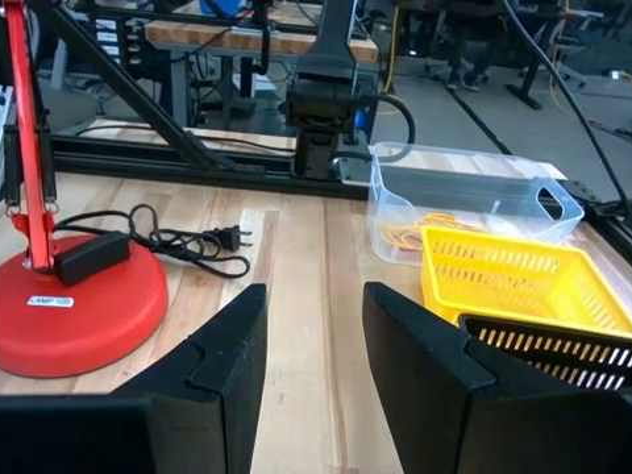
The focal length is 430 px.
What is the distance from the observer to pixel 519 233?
540 mm

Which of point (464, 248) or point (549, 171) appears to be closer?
point (464, 248)

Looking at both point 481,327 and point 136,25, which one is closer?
point 481,327

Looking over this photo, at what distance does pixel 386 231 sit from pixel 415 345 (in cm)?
40.8

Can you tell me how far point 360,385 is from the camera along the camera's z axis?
328 mm

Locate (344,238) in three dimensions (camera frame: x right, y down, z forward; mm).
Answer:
(31, 2, 485)

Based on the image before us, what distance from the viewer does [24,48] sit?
1.071 ft

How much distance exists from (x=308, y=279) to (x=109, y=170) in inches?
12.12

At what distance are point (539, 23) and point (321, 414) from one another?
14.267 feet

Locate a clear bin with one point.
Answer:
(470, 198)

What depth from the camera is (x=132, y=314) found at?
32.5 centimetres

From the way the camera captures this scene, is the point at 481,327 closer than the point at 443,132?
Yes

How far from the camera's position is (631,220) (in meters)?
0.561

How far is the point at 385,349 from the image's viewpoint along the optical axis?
3.62 inches

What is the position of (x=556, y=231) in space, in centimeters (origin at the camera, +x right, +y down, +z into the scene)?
(24.1, -0.6, 44.9)

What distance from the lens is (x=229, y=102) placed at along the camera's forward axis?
8.775 feet

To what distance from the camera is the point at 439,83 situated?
13.757ft

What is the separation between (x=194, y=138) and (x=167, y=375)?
498 mm
